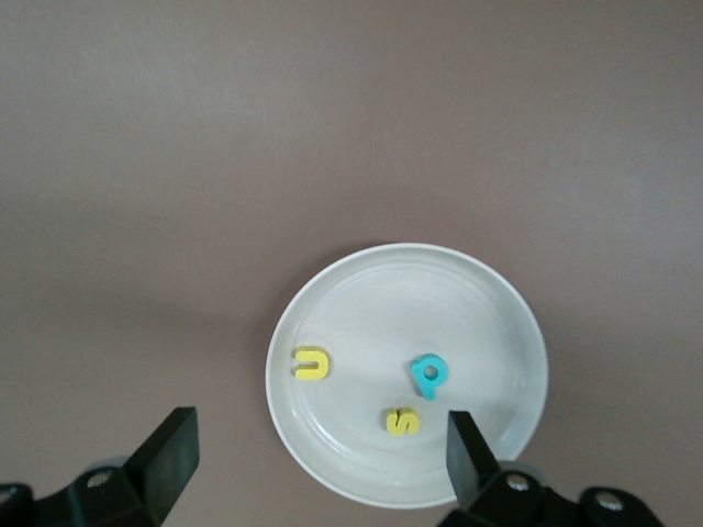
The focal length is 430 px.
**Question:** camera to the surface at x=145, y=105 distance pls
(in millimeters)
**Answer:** 295

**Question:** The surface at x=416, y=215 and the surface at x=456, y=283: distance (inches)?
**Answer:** 2.2

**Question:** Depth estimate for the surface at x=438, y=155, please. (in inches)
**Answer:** 11.7

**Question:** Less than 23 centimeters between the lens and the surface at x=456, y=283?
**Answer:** No.

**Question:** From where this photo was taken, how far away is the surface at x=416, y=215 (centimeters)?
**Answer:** 30.4

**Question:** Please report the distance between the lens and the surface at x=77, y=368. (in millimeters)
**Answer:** 327

